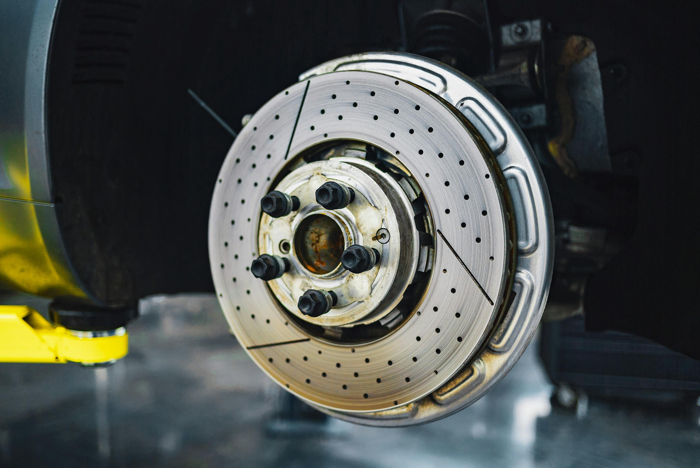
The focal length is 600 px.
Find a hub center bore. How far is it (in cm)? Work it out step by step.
Pixel: (319, 244)
Edge pixels: (316, 214), (322, 274)
Apparent span = √((322 - 316)² + (274 - 214)²) = 60 px
Actual span ≈ 6.6 cm
Distance from the camera = focal length · actual span / apparent span = 600 · 6.6 / 60 = 66.0 cm
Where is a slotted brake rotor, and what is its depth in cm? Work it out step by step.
Pixel: (383, 238)
Edge pixels: (360, 56), (402, 423)
Apparent span = √((402 - 360)² + (423 - 56)²) = 369 px
Actual span ≈ 38.9 cm
Distance from the camera = focal length · actual span / apparent span = 600 · 38.9 / 369 = 63.3 cm
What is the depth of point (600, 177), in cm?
84.2
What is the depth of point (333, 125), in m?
0.664
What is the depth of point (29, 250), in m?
0.759
